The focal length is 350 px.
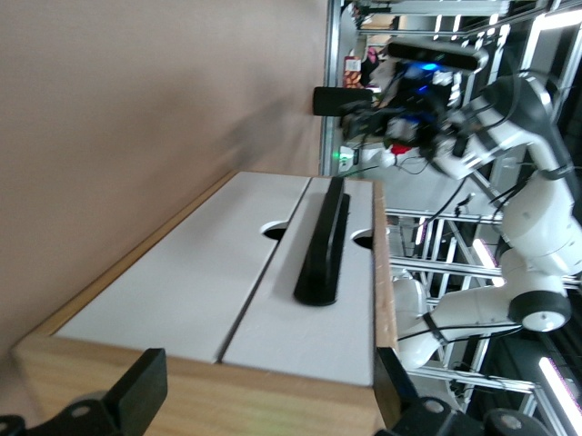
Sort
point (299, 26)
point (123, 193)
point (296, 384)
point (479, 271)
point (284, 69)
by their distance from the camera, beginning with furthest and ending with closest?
1. point (479, 271)
2. point (299, 26)
3. point (284, 69)
4. point (123, 193)
5. point (296, 384)

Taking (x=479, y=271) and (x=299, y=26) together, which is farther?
(x=479, y=271)

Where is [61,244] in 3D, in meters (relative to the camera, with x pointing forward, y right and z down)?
(0.219, -0.146, 0.014)

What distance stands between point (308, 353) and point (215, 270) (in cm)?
11.0

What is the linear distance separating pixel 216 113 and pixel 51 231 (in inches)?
10.46

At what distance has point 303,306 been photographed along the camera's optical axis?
0.768 ft

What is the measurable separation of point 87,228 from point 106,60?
0.117m

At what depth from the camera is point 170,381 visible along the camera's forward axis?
0.188 metres

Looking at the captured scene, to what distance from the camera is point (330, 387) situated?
17.8cm

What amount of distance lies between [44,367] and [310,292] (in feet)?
0.540

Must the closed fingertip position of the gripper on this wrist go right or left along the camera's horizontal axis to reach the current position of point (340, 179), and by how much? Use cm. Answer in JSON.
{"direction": "right", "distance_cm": 5.9}

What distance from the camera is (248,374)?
185 millimetres

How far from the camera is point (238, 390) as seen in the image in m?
0.181

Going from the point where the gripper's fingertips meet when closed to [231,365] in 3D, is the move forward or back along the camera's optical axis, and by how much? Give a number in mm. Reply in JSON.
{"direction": "forward", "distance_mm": 28}

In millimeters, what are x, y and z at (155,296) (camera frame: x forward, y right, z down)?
(246, -97, 52)

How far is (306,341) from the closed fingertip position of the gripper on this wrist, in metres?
0.046

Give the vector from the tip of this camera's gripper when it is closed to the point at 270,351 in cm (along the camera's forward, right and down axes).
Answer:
(3.6, -0.3, 1.1)

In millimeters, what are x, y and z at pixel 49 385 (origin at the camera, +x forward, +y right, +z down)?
(208, -145, 98)

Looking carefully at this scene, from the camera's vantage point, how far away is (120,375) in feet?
0.637

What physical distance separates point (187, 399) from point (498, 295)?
818 millimetres

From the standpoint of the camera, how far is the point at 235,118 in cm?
49.6

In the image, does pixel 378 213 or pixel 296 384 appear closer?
pixel 296 384

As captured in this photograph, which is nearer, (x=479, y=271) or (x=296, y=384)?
(x=296, y=384)

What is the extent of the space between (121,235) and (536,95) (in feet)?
1.892

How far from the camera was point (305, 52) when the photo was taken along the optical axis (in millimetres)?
975

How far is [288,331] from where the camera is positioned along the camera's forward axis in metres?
0.213

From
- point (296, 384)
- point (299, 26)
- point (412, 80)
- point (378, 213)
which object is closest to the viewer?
point (296, 384)
